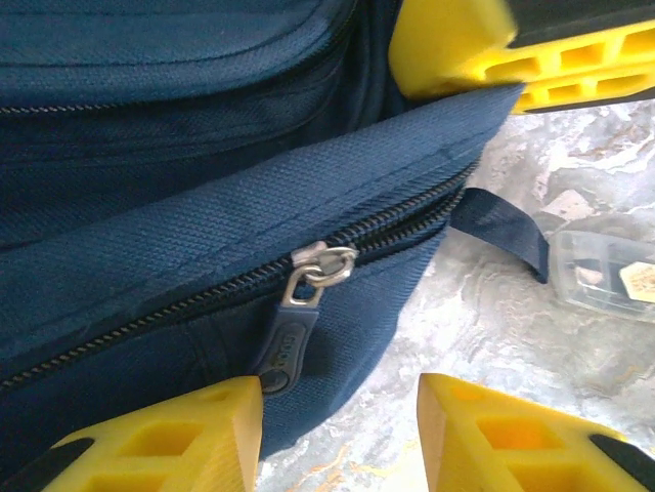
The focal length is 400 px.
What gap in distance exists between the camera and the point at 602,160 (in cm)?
26.3

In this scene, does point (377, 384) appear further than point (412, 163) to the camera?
Yes

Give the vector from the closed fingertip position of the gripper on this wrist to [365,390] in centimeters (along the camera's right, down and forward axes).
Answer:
(1.4, 3.1, 9.1)

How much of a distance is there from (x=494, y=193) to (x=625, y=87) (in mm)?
143

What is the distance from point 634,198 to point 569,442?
0.863ft

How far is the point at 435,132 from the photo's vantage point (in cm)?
8.3

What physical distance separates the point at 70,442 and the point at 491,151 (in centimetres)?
24.4

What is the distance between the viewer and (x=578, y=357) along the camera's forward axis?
8.49 inches

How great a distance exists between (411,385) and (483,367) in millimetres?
40

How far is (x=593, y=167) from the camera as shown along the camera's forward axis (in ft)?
0.850

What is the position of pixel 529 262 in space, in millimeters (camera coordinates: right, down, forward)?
(105, 9, 214)

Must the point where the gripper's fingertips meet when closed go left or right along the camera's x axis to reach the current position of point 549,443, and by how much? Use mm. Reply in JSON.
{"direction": "right", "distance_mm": 34}

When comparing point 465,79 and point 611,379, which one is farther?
point 611,379

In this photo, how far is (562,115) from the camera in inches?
10.45

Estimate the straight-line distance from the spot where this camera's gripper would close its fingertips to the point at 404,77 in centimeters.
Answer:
8.1

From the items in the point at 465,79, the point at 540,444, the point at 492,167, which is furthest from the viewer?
the point at 492,167

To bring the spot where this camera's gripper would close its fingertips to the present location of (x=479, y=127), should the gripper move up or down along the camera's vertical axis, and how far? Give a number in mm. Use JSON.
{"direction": "up", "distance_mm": 61}

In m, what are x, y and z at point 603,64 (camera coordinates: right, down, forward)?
(0.055, -0.037, 0.081)

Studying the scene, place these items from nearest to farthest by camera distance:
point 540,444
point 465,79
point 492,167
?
1. point 540,444
2. point 465,79
3. point 492,167

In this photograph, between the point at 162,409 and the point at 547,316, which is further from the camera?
the point at 547,316

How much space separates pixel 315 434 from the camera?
0.174 metres

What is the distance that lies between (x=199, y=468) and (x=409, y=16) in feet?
0.331

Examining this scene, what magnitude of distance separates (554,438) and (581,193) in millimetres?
232

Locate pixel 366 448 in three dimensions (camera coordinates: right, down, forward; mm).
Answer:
(15, 89, 177)

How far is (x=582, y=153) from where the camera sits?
261mm

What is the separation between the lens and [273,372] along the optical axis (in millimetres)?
93

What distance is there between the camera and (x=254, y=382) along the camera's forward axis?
0.282ft
